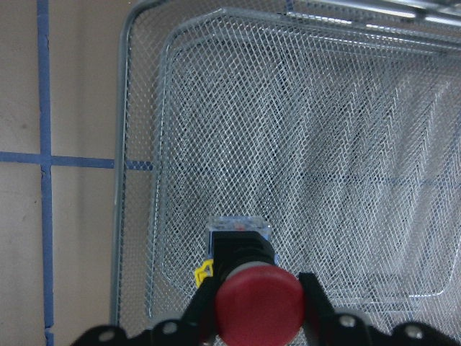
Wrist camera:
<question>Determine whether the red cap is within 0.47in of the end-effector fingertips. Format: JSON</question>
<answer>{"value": false}</answer>
